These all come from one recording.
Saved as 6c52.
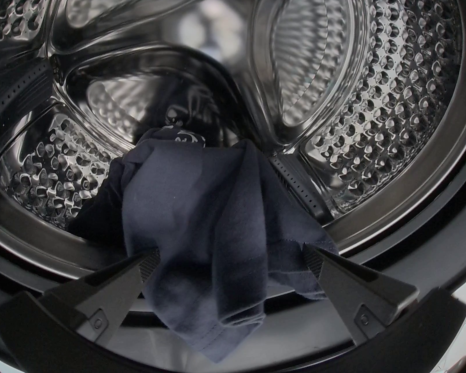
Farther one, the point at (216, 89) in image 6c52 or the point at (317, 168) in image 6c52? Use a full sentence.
From the camera's viewpoint, the farther of the point at (216, 89) in image 6c52 and the point at (317, 168) in image 6c52 is the point at (317, 168) in image 6c52.
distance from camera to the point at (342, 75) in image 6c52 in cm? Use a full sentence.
Looking through the camera, the point at (342, 75) in image 6c52 is about 18.7 centimeters away.
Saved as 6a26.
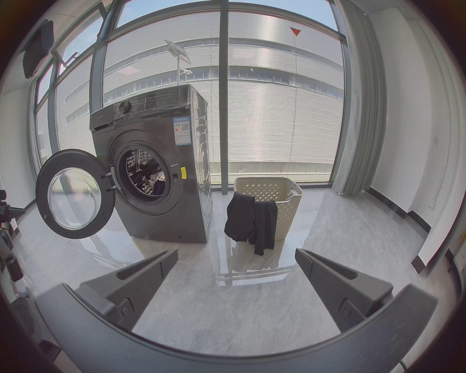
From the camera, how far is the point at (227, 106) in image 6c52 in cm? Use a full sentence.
From the lens, the point at (227, 106) in image 6c52 is about 22.2 centimeters away.
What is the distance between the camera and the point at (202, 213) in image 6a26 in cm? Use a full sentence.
The point at (202, 213) in image 6a26 is at a depth of 62.9 centimeters.
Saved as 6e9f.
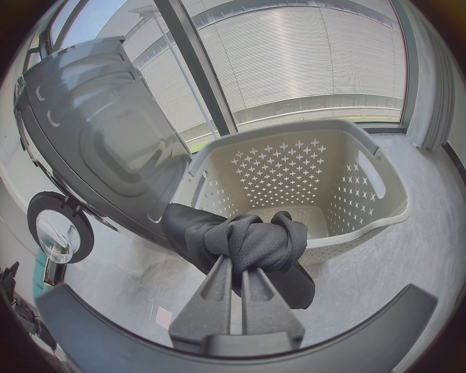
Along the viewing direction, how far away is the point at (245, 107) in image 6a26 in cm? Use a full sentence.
The depth of the point at (245, 107) in image 6a26 is 110.3 centimeters.
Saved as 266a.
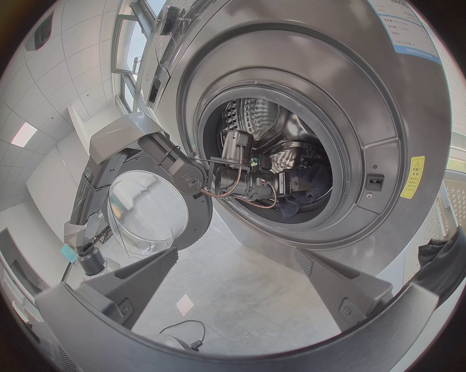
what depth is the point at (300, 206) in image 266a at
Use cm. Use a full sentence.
From where the picture was taken, the point at (300, 206) in image 266a is about 28.8 centimeters away.
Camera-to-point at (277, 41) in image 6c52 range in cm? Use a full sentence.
The range from the camera to the point at (277, 41) in image 6c52 is 14.1 centimeters.
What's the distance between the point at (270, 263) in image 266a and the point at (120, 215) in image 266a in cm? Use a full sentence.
Between the point at (270, 263) in image 266a and the point at (120, 215) in image 266a, the distance is 65.0 centimeters.
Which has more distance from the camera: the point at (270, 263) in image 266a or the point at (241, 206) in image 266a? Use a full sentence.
Looking at the point at (241, 206) in image 266a and the point at (270, 263) in image 266a, the one further back is the point at (270, 263) in image 266a.
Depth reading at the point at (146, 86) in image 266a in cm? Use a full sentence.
The camera is separated from the point at (146, 86) in image 266a by 24.8 centimeters.
